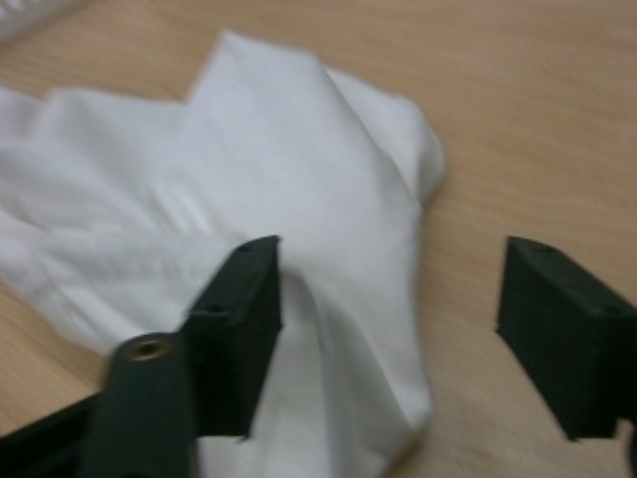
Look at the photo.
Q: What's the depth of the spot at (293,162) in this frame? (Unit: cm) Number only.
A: 16.7
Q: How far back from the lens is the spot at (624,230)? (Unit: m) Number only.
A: 0.167
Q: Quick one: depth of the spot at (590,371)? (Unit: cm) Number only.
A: 6.5
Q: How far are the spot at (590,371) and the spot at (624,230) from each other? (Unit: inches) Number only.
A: 5.3
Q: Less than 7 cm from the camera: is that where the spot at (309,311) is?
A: No.
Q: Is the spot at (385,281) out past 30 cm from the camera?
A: No.
